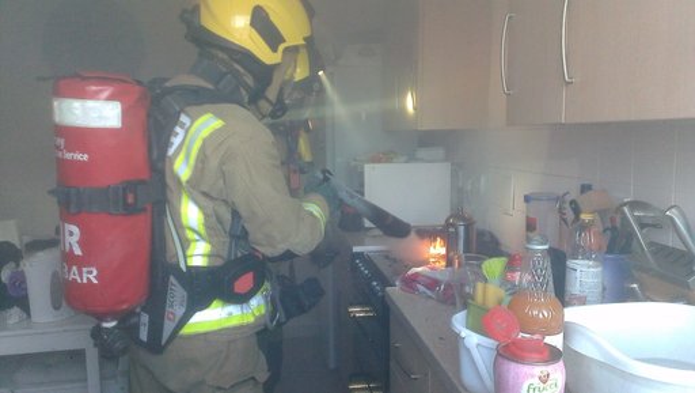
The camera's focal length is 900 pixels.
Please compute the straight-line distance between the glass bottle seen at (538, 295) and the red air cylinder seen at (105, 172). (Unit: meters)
1.02

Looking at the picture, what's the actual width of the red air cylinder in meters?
0.20

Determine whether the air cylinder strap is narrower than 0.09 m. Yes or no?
Yes.

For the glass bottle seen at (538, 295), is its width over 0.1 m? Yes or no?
No.

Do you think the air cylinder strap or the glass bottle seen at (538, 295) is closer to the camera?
glass bottle

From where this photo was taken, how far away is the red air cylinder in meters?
2.03

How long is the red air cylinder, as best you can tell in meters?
0.56

